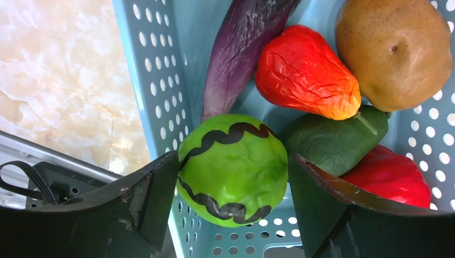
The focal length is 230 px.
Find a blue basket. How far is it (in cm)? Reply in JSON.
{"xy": [168, 28], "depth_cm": 17.7}
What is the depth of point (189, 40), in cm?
19.9
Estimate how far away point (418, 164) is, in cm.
18.9
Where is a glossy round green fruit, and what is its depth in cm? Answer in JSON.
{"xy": [233, 155], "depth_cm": 12.8}
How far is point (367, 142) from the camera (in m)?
0.168
